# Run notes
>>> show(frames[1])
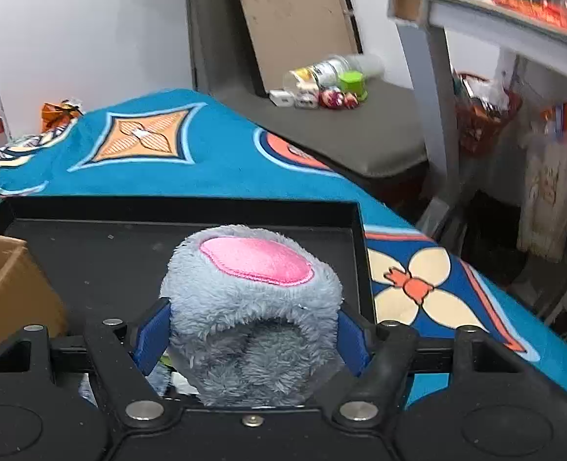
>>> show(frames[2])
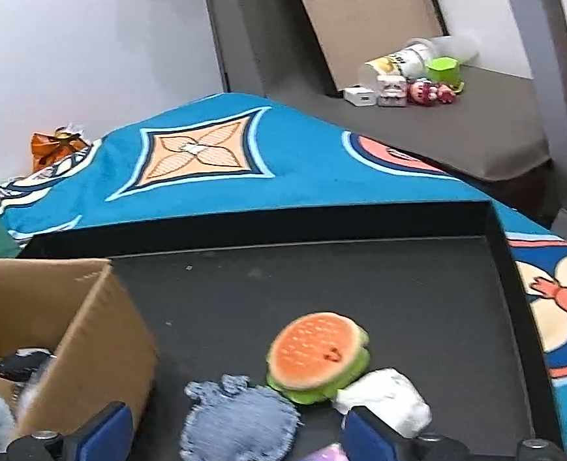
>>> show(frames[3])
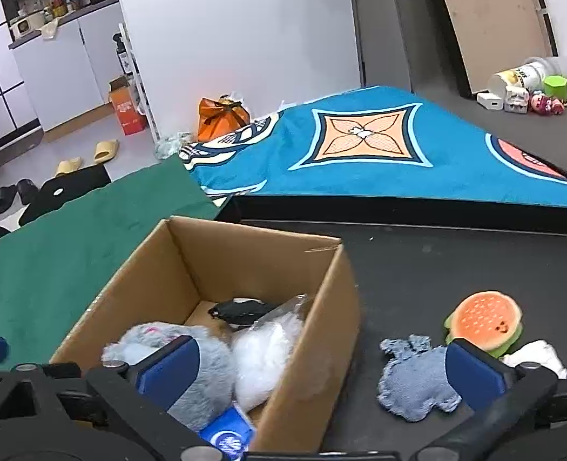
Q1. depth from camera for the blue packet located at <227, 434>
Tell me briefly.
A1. About 233 mm from the camera.

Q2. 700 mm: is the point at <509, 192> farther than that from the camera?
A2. No.

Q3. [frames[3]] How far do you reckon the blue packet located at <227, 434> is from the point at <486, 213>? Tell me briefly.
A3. Close to 306 mm.

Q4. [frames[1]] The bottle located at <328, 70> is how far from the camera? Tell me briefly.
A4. Looks like 735 mm.

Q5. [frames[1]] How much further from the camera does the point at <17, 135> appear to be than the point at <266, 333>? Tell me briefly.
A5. Just about 1177 mm.

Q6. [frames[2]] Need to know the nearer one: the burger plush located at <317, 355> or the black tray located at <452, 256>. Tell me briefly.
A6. The burger plush is nearer.

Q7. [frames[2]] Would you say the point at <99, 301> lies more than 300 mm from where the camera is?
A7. No.

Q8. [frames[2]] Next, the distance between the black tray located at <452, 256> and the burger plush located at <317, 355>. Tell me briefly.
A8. Somewhere around 155 mm.

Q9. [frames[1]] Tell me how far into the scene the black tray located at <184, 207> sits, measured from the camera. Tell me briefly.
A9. Its depth is about 352 mm.

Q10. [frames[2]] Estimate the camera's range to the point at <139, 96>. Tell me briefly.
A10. Around 1644 mm.

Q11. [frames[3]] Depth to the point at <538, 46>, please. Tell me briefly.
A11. Estimated at 754 mm.

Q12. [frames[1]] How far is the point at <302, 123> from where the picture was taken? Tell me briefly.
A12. The camera is 638 mm from the point at <302, 123>.

